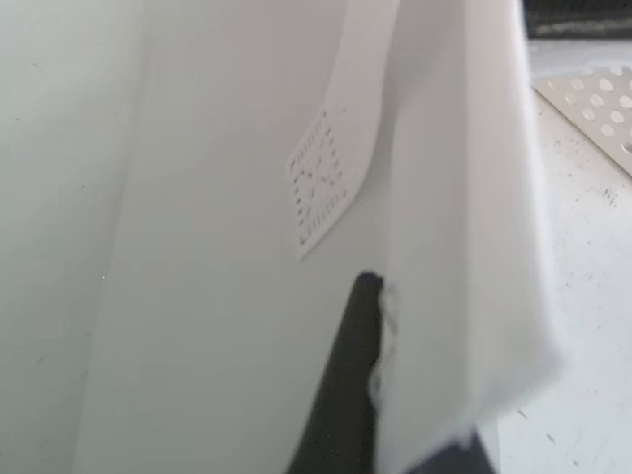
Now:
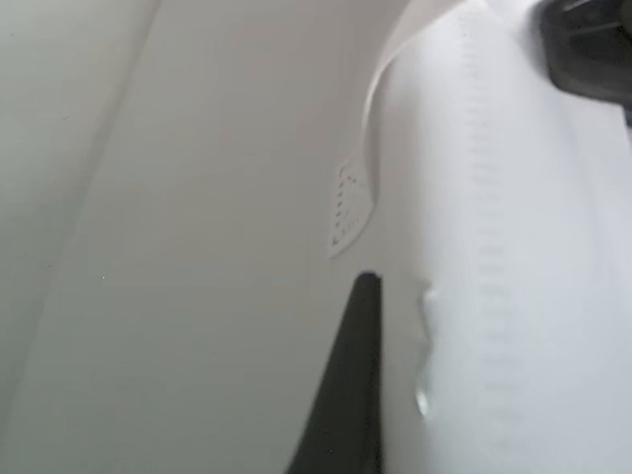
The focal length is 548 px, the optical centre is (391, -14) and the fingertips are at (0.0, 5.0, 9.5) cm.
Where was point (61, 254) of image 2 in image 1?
[97, 319]
